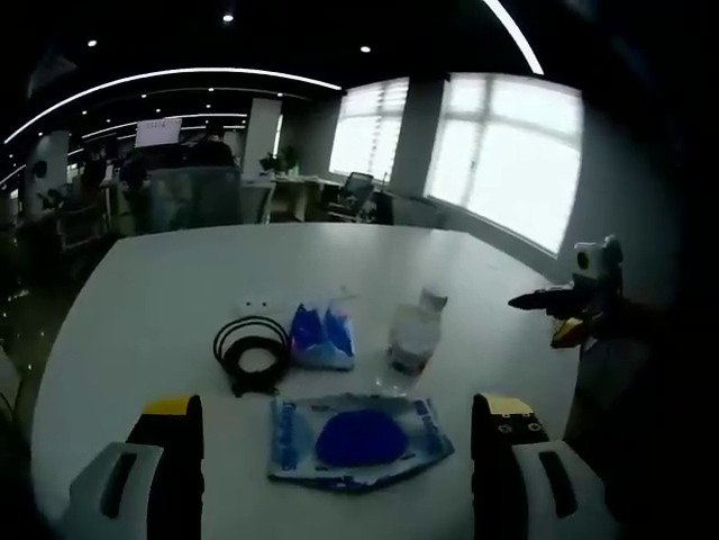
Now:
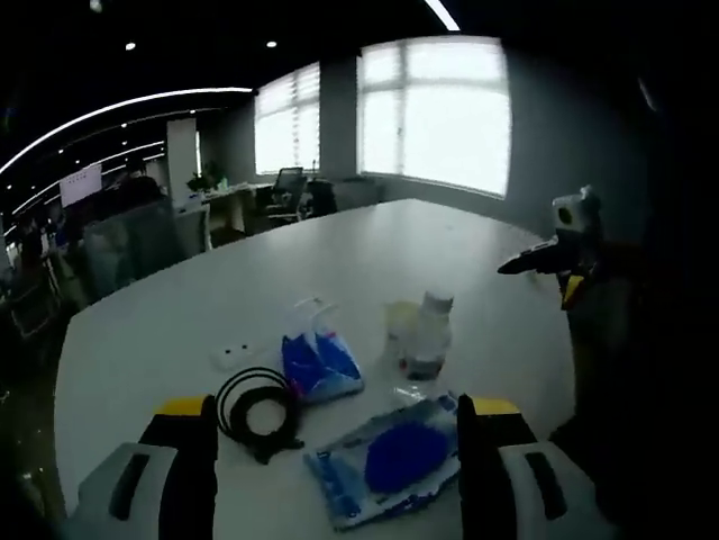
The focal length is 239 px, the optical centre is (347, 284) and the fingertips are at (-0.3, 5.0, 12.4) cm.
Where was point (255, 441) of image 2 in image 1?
[238, 374]
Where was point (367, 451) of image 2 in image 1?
[329, 420]
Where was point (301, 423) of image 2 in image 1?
[285, 376]
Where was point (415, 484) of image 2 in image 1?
[358, 468]
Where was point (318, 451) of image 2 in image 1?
[285, 401]
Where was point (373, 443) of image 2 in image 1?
[338, 416]
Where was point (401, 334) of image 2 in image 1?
[398, 328]
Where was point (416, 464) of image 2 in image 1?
[369, 450]
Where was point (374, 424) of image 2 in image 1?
[347, 399]
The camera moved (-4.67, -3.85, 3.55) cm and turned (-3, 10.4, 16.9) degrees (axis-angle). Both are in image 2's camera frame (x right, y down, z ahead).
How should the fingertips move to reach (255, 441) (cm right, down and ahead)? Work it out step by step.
Match in image 1: (238, 374)
Lens distortion: too large to triangulate
Depth ≈ 24.3 cm
Right of the camera ≈ -11.9 cm
Down from the camera ≈ 20.3 cm
Offset = (right, down, depth) − fingertips = (-11.9, 20.3, 24.3) − (-0.3, 5.0, 12.4) = (-11.6, 15.3, 11.9) cm
Between the fingers? no
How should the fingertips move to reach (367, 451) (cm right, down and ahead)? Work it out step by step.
Match in image 1: (329, 420)
Lens distortion: significant, but it mostly cancels in the depth
Corrected for the turn = (329, 420) rotated by (3, -10.4, -16.9) degrees = (325, 412)
Disparity in x = 325 − 367 = -42 px
Pixels from centre = 325 − 347 = -22 px
Depth = (focal length × move right − pixels from centre × move ahead) / disparity = (239 × (-4.67) − (-22) × 3.55) / (-42) = (-1116.13 − (-78.1)) / (-42) = -1038.03 / (-42) = 24.7 cm
Right of the camera ≈ 2.6 cm
Down from the camera ≈ 21.0 cm
Offset = (right, down, depth) − fingertips = (2.6, 21.0, 24.7) − (-0.3, 5.0, 12.4) = (2.9, 16.0, 12.3) cm
Between the fingers? no
